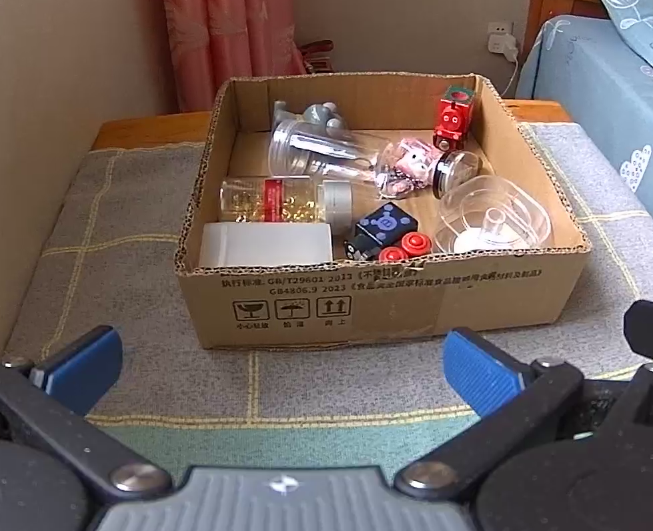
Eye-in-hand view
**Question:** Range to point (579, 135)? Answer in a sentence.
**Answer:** The depth of point (579, 135) is 0.514 m.

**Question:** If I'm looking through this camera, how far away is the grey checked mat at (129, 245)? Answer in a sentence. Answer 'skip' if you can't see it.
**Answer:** The grey checked mat at (129, 245) lies at roughly 0.381 m from the camera.

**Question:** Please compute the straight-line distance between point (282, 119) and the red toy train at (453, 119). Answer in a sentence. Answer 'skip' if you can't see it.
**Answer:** In the real scene, point (282, 119) and the red toy train at (453, 119) are separated by 0.156 m, point to point.

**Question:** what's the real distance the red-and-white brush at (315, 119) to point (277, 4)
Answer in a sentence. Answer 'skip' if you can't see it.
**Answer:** skip

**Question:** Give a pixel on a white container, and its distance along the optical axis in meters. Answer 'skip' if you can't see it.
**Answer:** (266, 245), 0.313 m

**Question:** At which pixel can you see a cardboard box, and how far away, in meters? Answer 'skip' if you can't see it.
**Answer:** (375, 305), 0.297 m

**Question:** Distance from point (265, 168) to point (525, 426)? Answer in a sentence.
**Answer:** The distance from point (525, 426) to point (265, 168) is 0.387 m.

